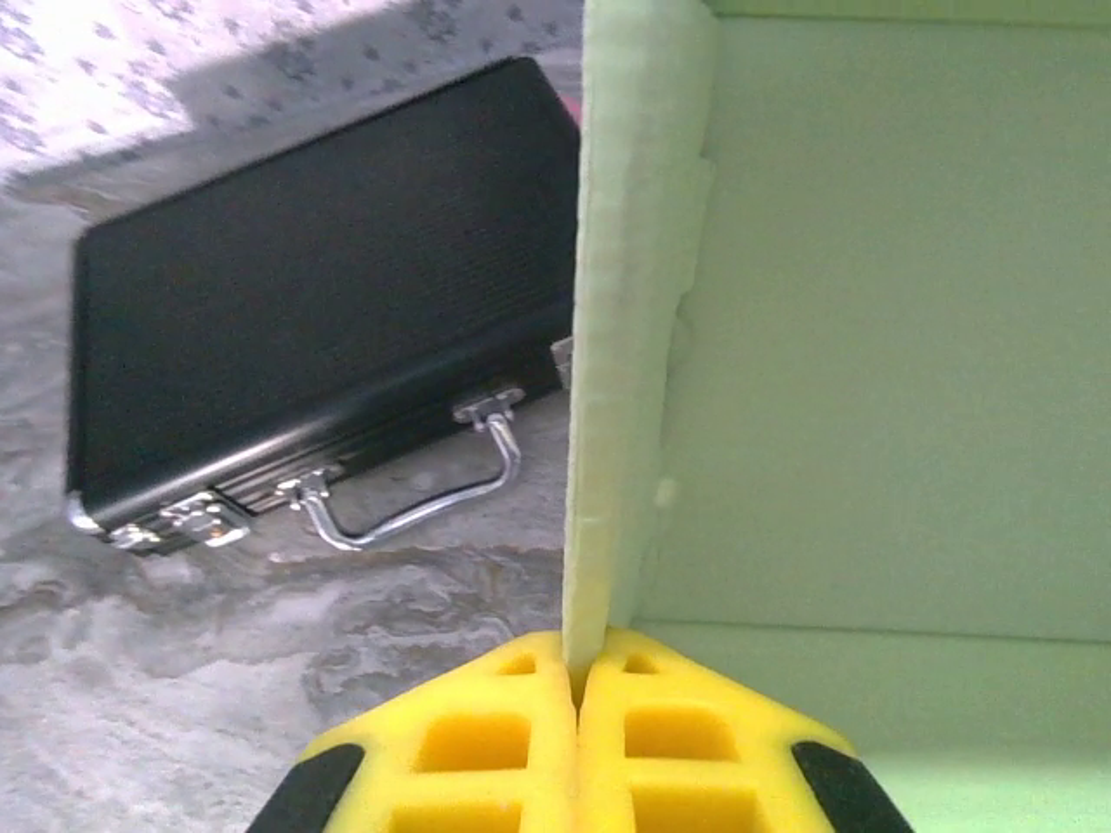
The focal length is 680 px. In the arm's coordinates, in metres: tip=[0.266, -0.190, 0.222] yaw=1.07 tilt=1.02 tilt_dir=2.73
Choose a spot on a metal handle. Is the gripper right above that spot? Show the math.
Metal handle: pixel (415, 514)
Going straight down, the gripper lands at: (573, 673)
Error right in the image ≈ -0.106 m
Error up in the image ≈ 0.118 m
Image right, in the arm's axes = (cos(yaw), sin(yaw)) = (cos(1.07), sin(1.07)) = (0.480, 0.877)
Image up, in the arm's axes = (-sin(yaw), cos(yaw)) = (-0.877, 0.480)
Move = error right * image right + error up * image up = -0.106 * (0.480, 0.877) + 0.118 * (-0.877, 0.480) = (-0.154, -0.036) m
Target = tip + move = (0.266, -0.190) + (-0.154, -0.036) = (0.112, -0.226) m
Distance to move = sqrt((-0.154)^2 + (-0.036)^2) = 0.158 m
Lined up (within 0.02 m)? 0.158 >= 0.02, so no
